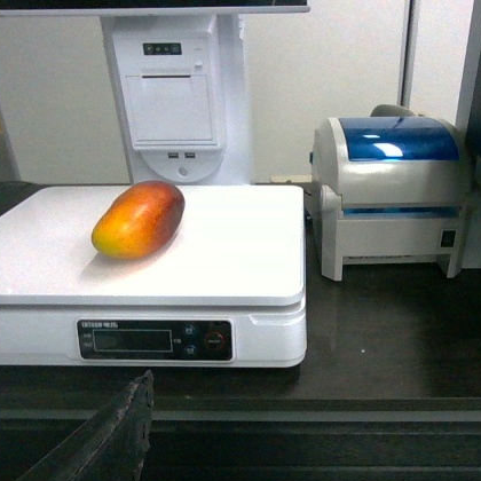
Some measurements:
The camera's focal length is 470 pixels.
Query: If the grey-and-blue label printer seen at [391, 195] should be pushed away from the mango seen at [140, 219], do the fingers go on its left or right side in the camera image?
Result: left
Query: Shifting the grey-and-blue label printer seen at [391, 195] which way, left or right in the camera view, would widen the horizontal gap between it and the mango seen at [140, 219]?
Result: right
